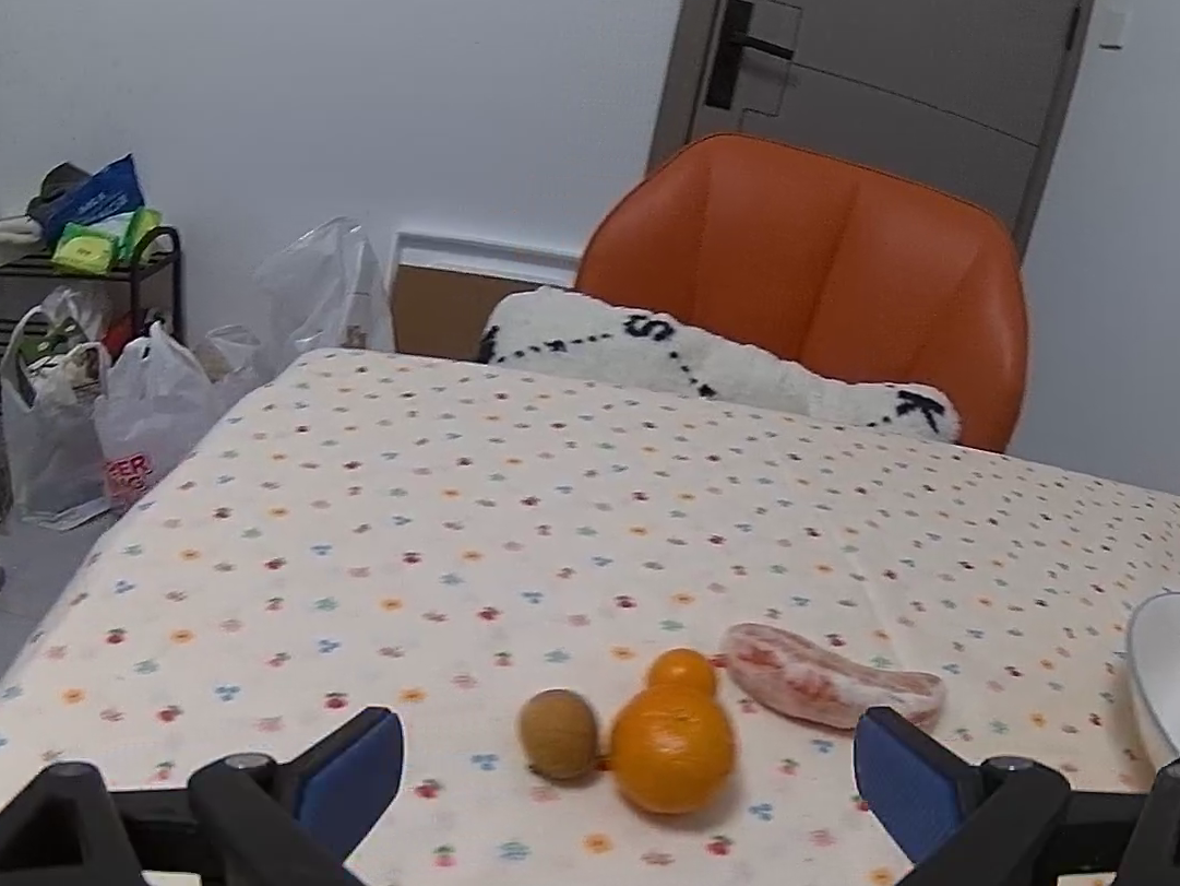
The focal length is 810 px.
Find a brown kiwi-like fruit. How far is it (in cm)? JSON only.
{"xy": [557, 735], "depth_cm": 23.8}
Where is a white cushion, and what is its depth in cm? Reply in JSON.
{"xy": [716, 363], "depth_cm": 77.6}
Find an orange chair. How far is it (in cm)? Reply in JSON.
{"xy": [813, 274], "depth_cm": 84.4}
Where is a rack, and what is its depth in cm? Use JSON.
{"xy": [81, 273], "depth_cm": 136.1}
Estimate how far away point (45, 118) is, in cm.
135.2
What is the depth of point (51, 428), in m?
1.254
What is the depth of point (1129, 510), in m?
0.530
